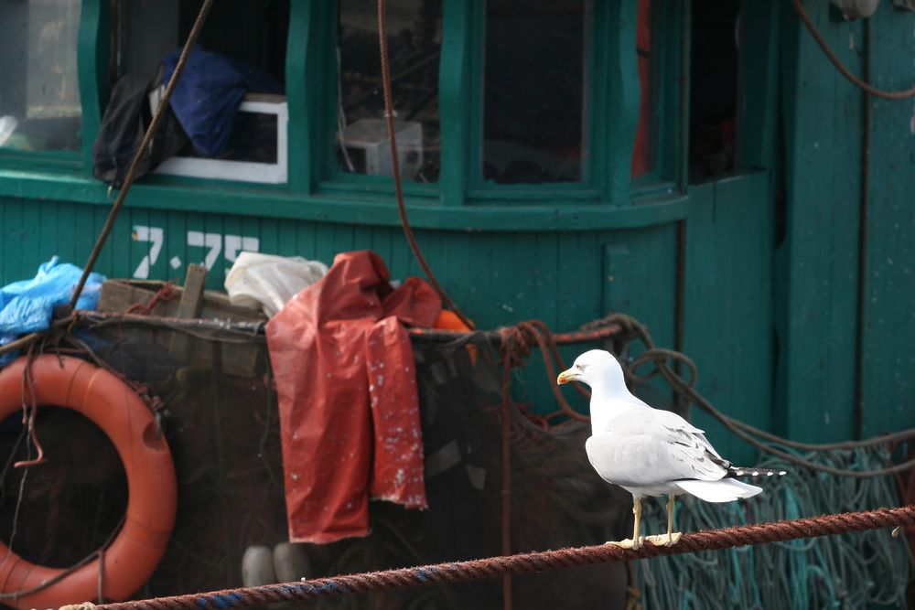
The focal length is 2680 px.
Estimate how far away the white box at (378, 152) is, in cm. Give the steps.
Edges: (344, 141), (423, 141)
Actual size ≈ 34.7 cm
Apparent size = 423 − 344 = 79 px
Distance from the camera = focal length × actual size ÷ apparent size = 2680 × 34.7 ÷ 79 = 1177.2 cm
